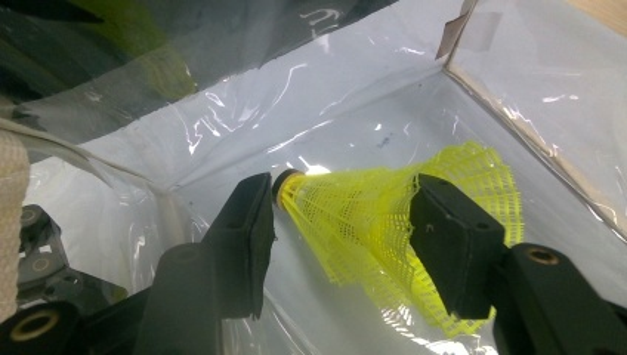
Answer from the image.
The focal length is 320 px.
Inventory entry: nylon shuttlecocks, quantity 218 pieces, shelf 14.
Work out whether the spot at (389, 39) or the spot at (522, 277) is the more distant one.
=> the spot at (389, 39)
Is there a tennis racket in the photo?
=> No, there isn't.
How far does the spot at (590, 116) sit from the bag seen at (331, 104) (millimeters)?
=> around 190 millimeters
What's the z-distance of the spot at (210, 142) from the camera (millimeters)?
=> around 242 millimeters
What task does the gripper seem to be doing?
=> Picking up or placing a shuttlecock in a clear bag.
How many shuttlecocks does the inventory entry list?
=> 218 pieces
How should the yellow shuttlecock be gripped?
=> Gently, so its mesh skirt isn't crushed.
